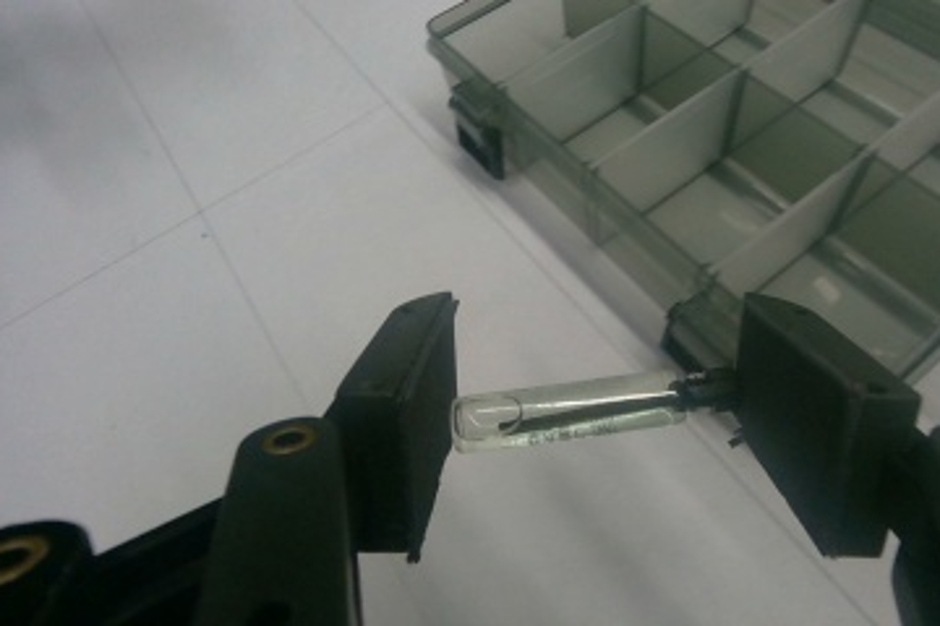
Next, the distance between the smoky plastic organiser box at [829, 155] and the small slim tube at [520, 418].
143 millimetres
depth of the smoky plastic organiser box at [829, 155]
173 millimetres
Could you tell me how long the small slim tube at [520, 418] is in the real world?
34 millimetres
